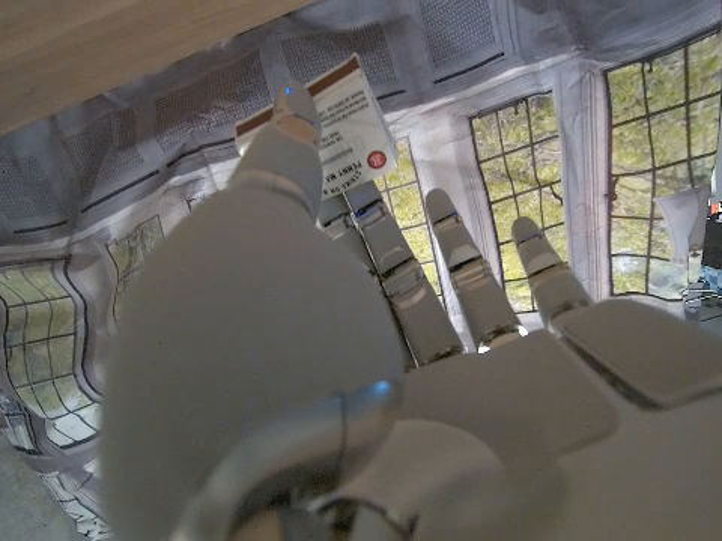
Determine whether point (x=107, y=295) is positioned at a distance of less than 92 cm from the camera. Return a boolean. true
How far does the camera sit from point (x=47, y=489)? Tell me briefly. Approximately 92.5 cm.
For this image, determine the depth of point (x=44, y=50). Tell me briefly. Its depth is about 48.9 cm.
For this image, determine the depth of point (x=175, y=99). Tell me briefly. Roughly 61.4 cm from the viewpoint.
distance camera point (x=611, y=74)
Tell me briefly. Close to 49.5 cm.
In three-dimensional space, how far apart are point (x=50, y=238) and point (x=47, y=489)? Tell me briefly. About 62.1 cm, straight-line.
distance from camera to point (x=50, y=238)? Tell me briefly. That's 72.1 cm.
